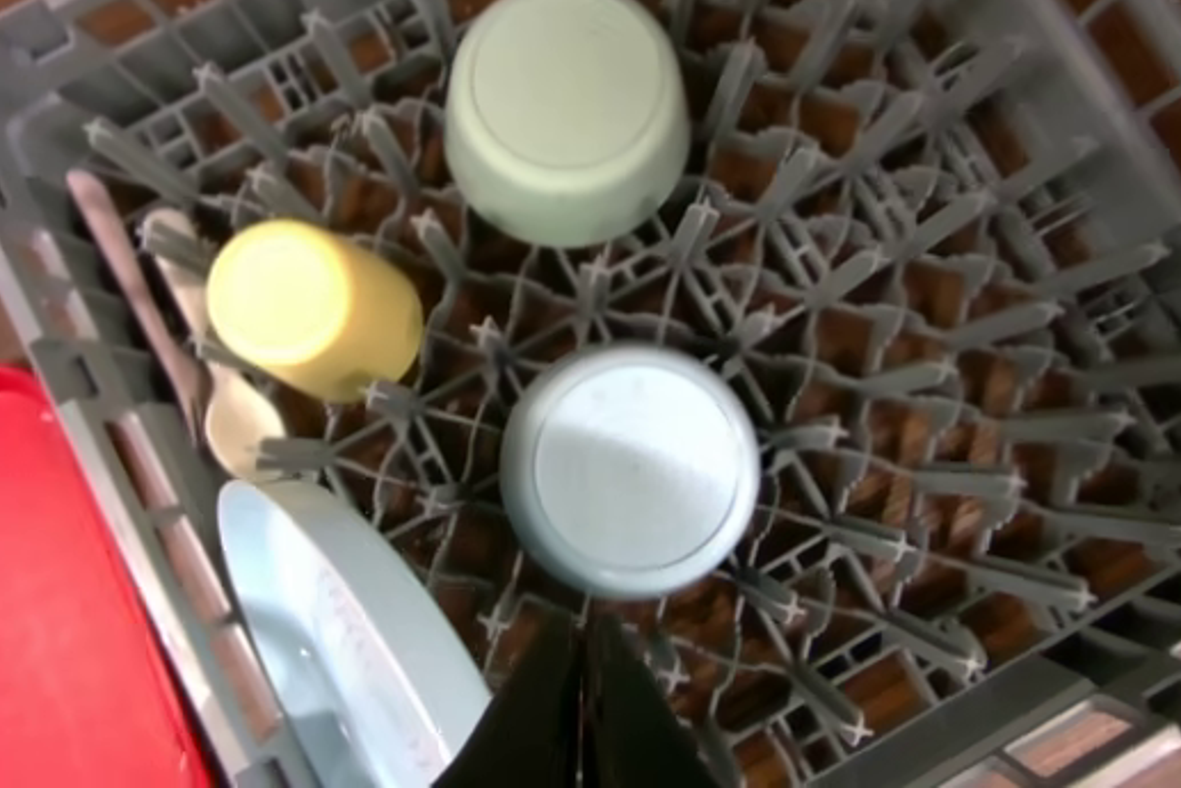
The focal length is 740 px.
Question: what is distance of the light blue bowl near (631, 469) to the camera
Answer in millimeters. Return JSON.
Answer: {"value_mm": 289}

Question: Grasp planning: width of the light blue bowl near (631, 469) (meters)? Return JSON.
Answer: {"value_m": 0.102}

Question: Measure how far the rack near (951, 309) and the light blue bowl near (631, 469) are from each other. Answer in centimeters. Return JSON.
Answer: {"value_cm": 20.0}

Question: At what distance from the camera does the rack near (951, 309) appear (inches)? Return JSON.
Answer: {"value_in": 14.7}

